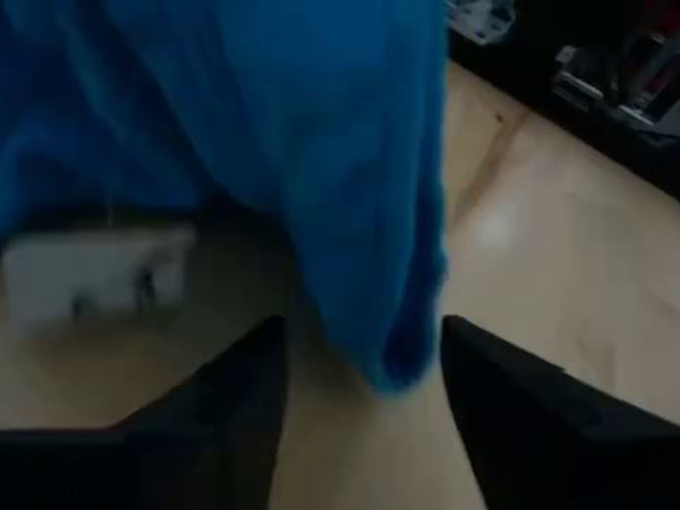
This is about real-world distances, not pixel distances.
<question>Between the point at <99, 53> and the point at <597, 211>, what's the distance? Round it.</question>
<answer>29 centimeters</answer>
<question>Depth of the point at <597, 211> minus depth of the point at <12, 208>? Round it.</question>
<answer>18 centimeters</answer>
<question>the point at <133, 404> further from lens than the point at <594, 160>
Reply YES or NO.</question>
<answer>NO</answer>
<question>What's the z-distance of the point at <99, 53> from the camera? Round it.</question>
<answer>11 centimeters</answer>
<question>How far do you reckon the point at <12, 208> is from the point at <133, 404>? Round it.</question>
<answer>6 centimeters</answer>
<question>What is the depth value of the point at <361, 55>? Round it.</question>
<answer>8 centimeters</answer>
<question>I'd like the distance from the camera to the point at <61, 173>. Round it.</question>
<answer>13 centimeters</answer>
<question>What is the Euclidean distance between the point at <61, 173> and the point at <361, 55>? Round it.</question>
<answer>9 centimeters</answer>
